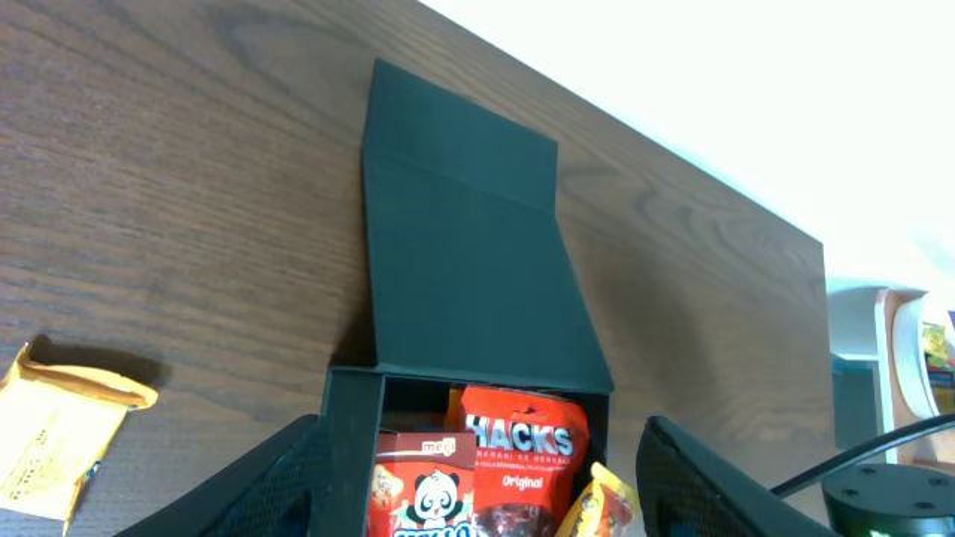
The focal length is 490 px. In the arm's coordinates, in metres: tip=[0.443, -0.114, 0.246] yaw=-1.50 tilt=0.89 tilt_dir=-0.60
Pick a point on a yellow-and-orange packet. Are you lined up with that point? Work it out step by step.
Yellow-and-orange packet: pixel (605, 509)
Spot straight below the gripper: (226, 386)
Offset right in the picture ≈ 0.221 m
Offset up in the picture ≈ -0.081 m
Picture right, in the arm's axes = (cos(yaw), sin(yaw)) = (cos(-1.50), sin(-1.50)) = (0.071, -0.997)
Picture up, in the arm's axes = (-sin(yaw), cos(yaw)) = (0.997, 0.071)
Move = offset right × picture right + offset up × picture up = 0.221 × (0.071, -0.997) + (-0.081) × (0.997, 0.071) = (-0.065, -0.226) m
Goal = tip + move = (0.443, -0.114) + (-0.065, -0.226) = (0.378, -0.340) m
Length of the move = √((-0.065)² + (-0.226)²) = 0.235 m
Lined up (within 0.02 m)? 0.235 ≥ 0.02, so no
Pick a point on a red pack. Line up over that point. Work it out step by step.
Red pack: pixel (423, 478)
Spot straight below the gripper: (226, 386)
Offset right in the picture ≈ 0.093 m
Offset up in the picture ≈ -0.050 m
Picture right, in the arm's axes = (cos(yaw), sin(yaw)) = (cos(-1.50), sin(-1.50)) = (0.071, -0.997)
Picture up, in the arm's axes = (-sin(yaw), cos(yaw)) = (0.997, 0.071)
Move = offset right × picture right + offset up × picture up = 0.093 × (0.071, -0.997) + (-0.050) × (0.997, 0.071) = (-0.043, -0.096) m
Goal = tip + move = (0.443, -0.114) + (-0.043, -0.096) = (0.400, -0.210) m
Length of the move = √((-0.043)² + (-0.096)²) = 0.105 m
Lined up already (within 0.02 m)? 0.105 ≥ 0.02, so no
